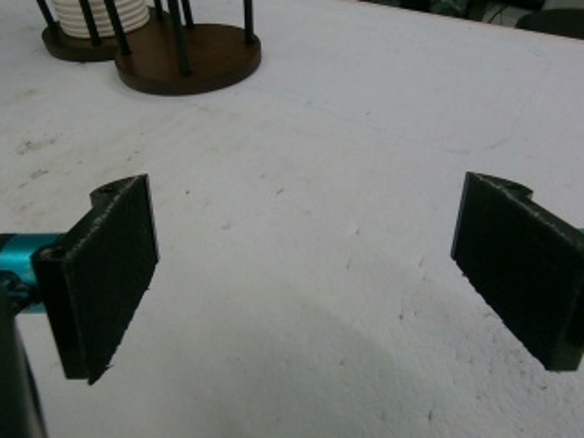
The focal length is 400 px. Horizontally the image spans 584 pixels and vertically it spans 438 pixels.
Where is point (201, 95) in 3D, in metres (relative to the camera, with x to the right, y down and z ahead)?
(-0.060, -0.082, 0.260)

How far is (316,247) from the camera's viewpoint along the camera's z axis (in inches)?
6.51

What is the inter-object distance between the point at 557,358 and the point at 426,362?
5.6cm

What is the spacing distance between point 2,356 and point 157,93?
0.240 m

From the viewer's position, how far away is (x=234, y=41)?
0.984 ft

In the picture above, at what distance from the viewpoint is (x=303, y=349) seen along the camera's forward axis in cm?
13.3

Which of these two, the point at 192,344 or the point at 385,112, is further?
the point at 385,112

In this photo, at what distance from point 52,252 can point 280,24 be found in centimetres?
34.2

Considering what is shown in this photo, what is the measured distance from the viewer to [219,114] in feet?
0.797

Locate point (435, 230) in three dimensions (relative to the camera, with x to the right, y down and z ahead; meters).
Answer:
(0.061, 0.005, 0.172)

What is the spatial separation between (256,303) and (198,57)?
0.206 metres

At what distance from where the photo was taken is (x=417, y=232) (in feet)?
0.561

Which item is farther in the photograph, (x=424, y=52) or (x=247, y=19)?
(x=424, y=52)

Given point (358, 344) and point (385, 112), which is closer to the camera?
point (358, 344)

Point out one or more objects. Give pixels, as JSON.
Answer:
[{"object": "holder", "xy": [188, 57]}]

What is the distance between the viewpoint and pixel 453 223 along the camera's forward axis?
17.5cm

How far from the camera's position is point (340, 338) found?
0.136 m

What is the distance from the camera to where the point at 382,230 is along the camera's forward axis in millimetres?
172
